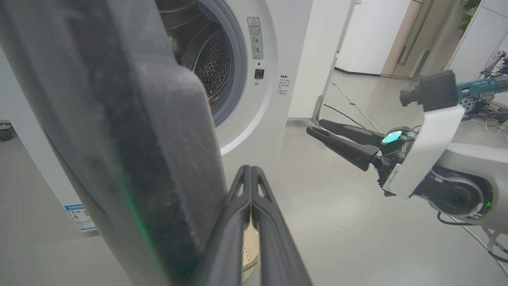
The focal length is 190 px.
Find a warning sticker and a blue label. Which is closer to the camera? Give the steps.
Warning sticker: pixel (254, 37), depth ≈ 39.0 cm
Blue label: pixel (81, 216), depth ≈ 47.5 cm
Compare the depths: 39.0 < 47.5
Closer: warning sticker
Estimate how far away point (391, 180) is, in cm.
16.6
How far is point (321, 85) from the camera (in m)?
1.154
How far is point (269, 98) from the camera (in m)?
0.461
